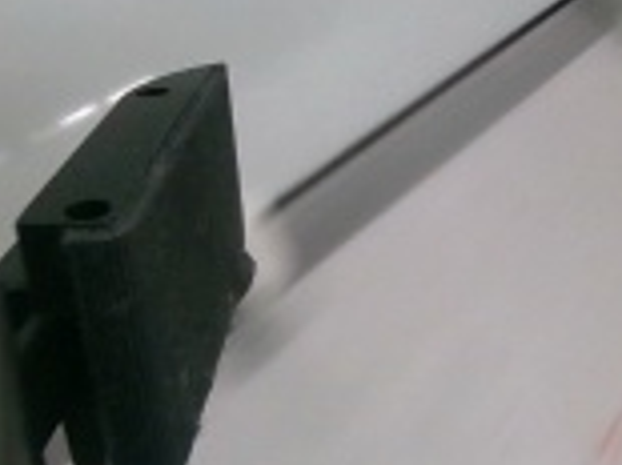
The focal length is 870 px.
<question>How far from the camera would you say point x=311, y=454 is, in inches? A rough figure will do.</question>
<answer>About 8 inches.</answer>
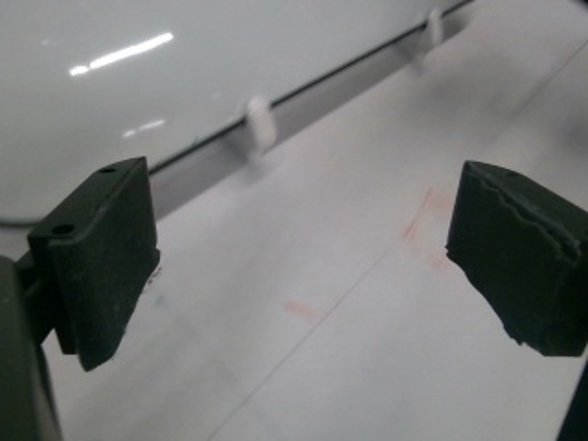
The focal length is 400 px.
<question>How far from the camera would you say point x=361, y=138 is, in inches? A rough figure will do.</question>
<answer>About 9 inches.</answer>
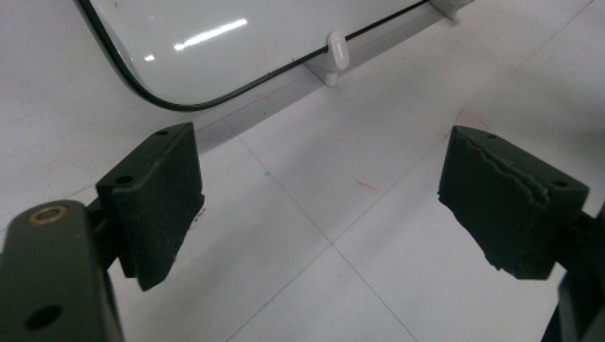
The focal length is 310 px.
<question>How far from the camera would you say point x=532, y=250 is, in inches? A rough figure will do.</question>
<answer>About 3 inches.</answer>
